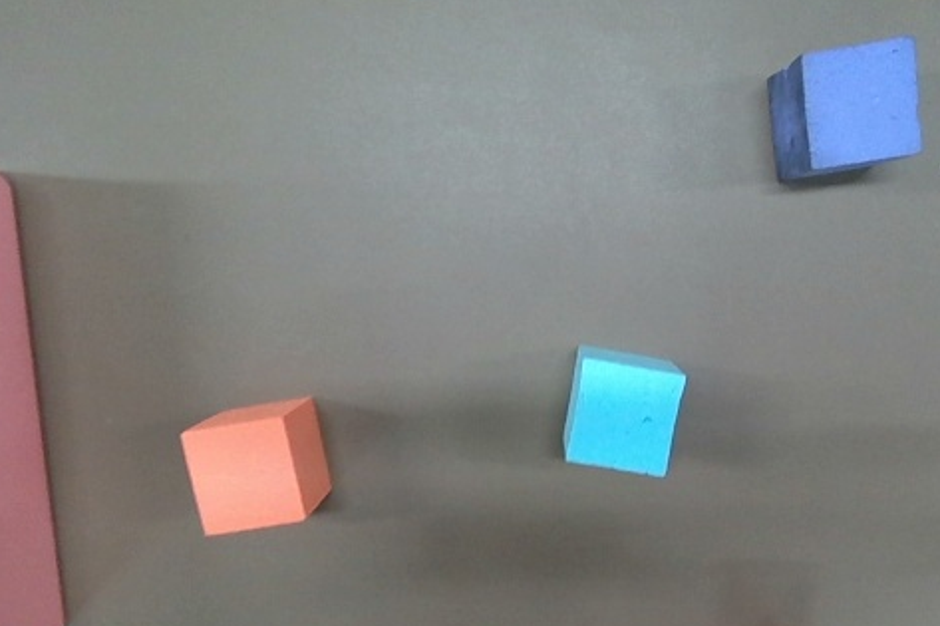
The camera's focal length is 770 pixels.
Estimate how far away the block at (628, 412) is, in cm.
43.2
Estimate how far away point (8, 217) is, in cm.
45.6
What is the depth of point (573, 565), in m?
0.51
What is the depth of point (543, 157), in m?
0.46
